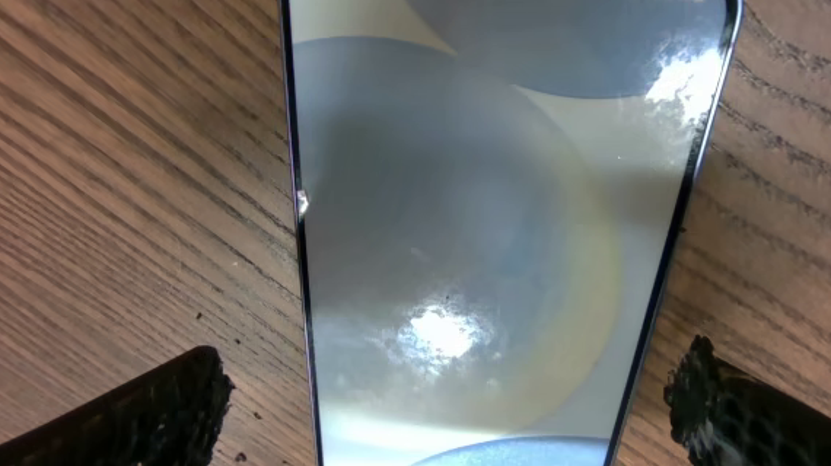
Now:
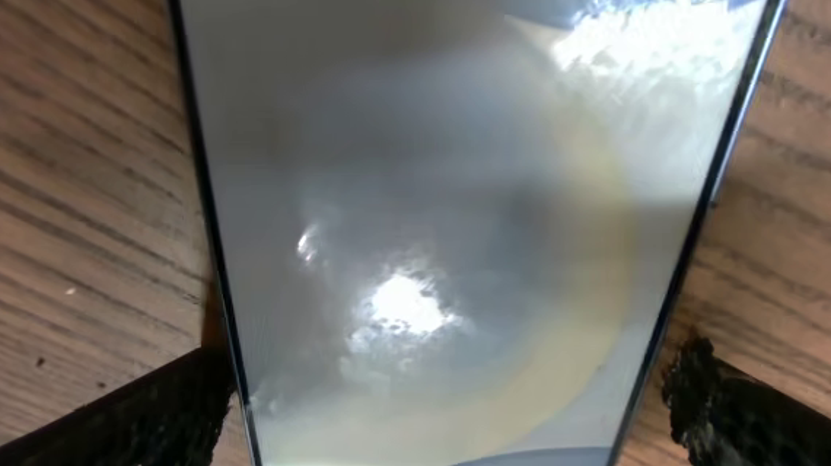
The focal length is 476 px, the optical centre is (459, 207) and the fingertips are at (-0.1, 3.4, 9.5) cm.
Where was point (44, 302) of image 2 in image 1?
[215, 269]
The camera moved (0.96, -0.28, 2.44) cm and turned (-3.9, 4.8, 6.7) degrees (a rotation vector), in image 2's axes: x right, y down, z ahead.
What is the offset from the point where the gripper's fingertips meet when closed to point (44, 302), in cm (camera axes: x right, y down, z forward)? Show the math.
Same point in image 1: (215, 269)
Lens distortion: small
Corrected for the turn = (215, 269) rotated by (3.9, -4.8, -6.7) degrees = (172, 270)
Parallax in x = 172 - 44 = 128 px
Pixels from centre = 172 - 459 = -287 px
Depth = (focal length · move right - pixels from centre · move ahead) / parallax = (476 · 0.96 - (-287) · 2.44) / 128 = (456.96 - (-700.28)) / 128 = 1157.24 / 128 = 9.0 cm
Right of the camera = (x - centre x) · depth / focal length = (44 - 459) · 9.0 / 476 = -7.8 cm
Down from the camera = (y - centre y) · depth / focal length = (302 - 207) · 9.0 / 476 = 1.8 cm
From the fingertips = (right, down, depth) - fingertips = (-7.8, 1.8, 9.0) - (-0.1, 3.4, 9.5) = (-7.7, -1.6, -0.5) cm
Between the fingers? no
